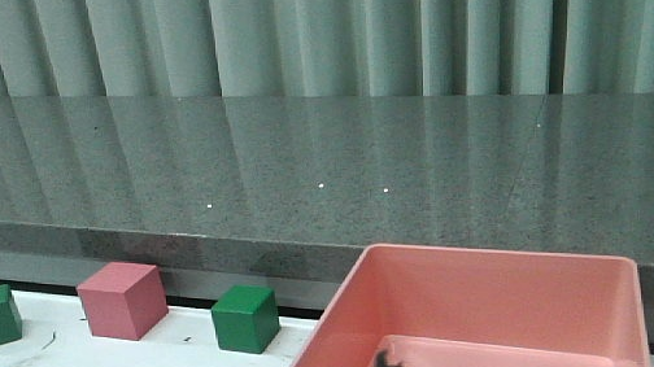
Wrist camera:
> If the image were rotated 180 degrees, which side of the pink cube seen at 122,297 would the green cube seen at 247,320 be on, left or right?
left
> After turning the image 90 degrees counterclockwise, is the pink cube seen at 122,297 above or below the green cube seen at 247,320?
below
